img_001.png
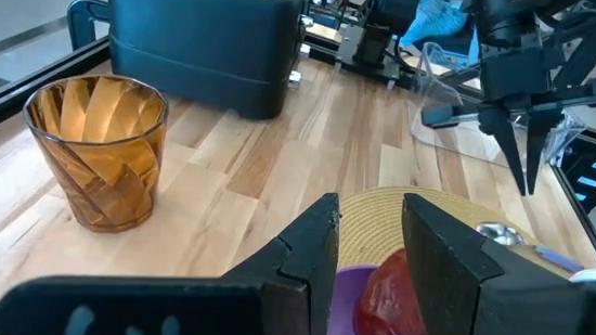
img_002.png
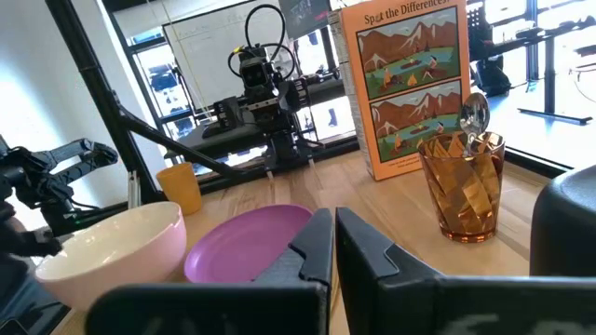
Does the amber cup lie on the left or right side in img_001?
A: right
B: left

B

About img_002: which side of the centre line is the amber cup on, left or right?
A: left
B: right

B

